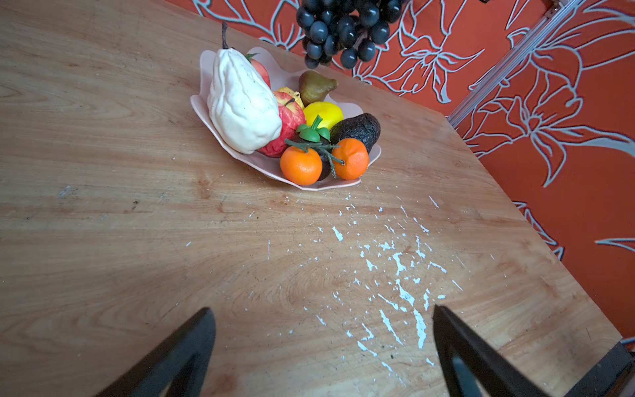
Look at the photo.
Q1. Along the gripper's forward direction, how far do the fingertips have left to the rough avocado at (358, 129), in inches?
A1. 8.6 in

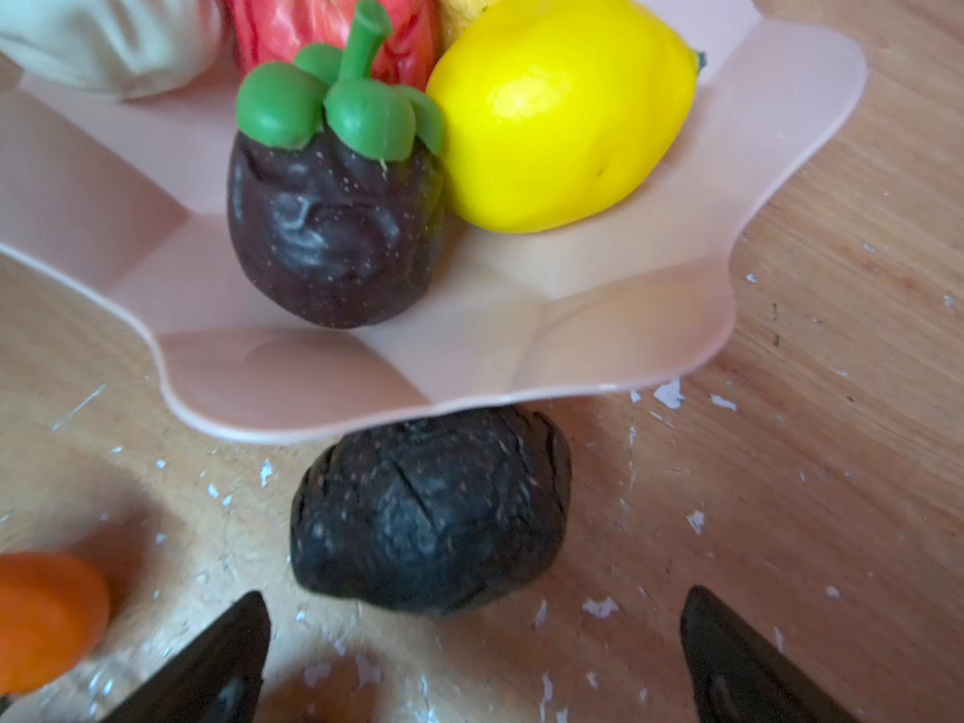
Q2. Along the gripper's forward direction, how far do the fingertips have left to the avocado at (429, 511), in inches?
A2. 0.5 in

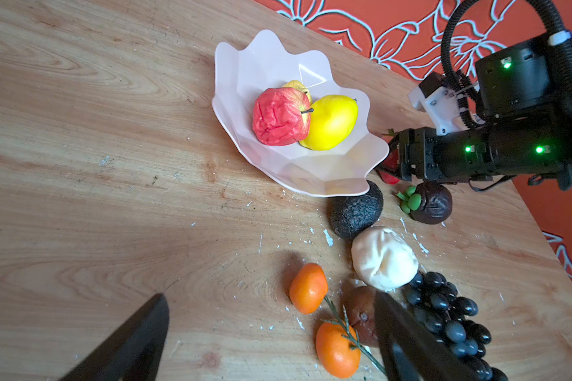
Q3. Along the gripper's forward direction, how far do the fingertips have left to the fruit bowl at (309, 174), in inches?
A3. 8.3 in

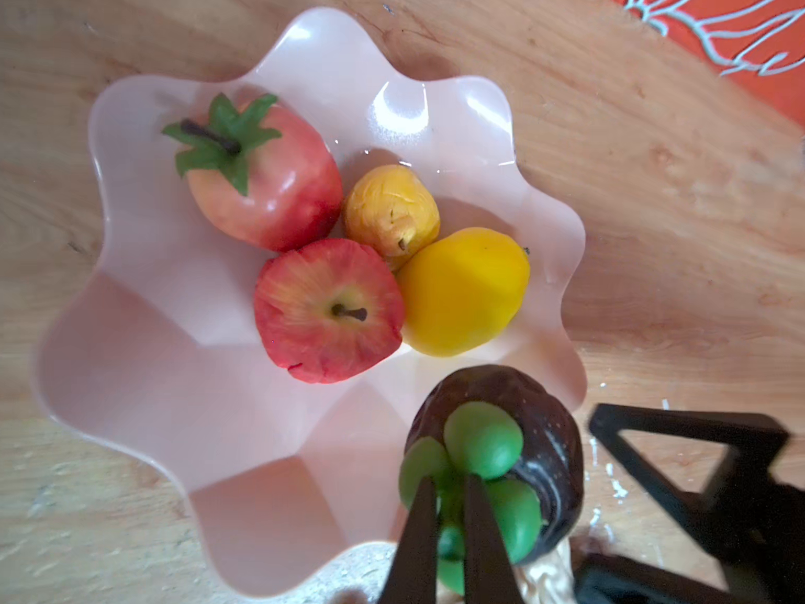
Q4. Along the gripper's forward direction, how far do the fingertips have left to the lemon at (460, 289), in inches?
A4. 4.1 in

